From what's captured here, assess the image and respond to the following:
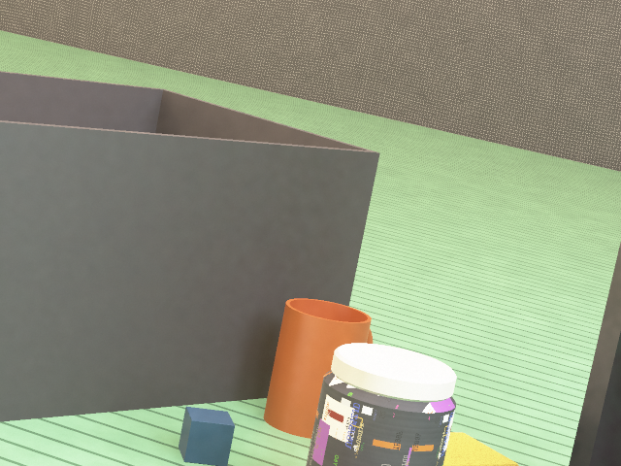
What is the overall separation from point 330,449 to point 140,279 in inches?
10.34

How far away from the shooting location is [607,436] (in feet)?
3.206

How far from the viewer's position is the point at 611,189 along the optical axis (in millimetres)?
3658

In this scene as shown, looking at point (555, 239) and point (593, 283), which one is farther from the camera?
point (555, 239)

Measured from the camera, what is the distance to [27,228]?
1.069 metres

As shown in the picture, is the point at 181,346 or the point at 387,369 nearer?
the point at 387,369

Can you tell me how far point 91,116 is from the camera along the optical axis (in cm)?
145.2

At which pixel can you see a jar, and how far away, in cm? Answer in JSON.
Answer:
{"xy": [382, 409], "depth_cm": 94.3}

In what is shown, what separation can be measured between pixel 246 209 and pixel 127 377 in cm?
16.6

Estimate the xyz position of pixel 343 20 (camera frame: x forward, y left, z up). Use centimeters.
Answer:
(448.2, -10.0, 63.2)

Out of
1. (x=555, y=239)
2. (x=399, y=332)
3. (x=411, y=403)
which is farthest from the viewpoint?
(x=555, y=239)

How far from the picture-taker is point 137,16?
15.541 feet

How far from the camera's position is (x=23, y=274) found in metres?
1.077

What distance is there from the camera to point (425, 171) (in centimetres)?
326.2

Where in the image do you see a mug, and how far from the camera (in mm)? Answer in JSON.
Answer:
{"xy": [309, 359], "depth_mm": 1192}

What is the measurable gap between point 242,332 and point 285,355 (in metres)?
0.061

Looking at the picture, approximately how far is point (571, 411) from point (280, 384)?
372mm

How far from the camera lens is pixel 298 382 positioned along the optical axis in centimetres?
119.7

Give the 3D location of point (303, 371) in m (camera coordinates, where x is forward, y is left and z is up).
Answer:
(1.194, 0.006, -0.110)
